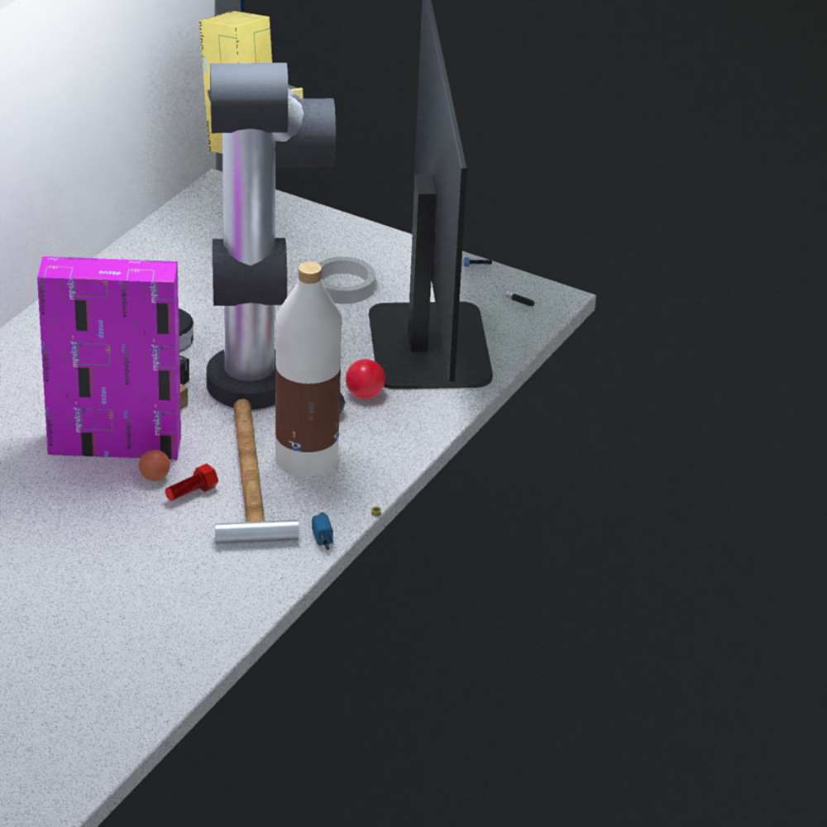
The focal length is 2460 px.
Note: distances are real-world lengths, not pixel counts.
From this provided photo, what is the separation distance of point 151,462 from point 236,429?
159 millimetres

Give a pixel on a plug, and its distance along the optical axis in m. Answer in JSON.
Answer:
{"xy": [322, 530], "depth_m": 3.250}

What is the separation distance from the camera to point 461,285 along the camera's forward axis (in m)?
3.80

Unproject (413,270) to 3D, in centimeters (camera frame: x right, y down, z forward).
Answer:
(0.1, -20.7, 356.0)

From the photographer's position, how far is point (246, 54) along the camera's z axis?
359.5 cm

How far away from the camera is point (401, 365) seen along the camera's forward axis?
359.9 centimetres

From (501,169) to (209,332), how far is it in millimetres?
2167

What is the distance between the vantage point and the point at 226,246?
3405 mm

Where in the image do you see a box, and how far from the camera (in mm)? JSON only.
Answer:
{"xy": [110, 356], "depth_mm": 3308}

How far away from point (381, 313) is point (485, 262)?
22.5cm

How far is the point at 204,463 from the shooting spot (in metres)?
3.40

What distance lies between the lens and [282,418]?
10.995 feet

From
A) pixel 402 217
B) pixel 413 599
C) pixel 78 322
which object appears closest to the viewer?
pixel 78 322

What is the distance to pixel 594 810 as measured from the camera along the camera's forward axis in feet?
13.19

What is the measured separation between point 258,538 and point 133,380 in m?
0.28

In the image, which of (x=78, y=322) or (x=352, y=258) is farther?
(x=352, y=258)

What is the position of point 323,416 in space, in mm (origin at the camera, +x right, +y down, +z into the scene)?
(-122, 4, 3339)

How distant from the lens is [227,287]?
340.2 centimetres

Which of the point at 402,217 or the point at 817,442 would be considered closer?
the point at 817,442
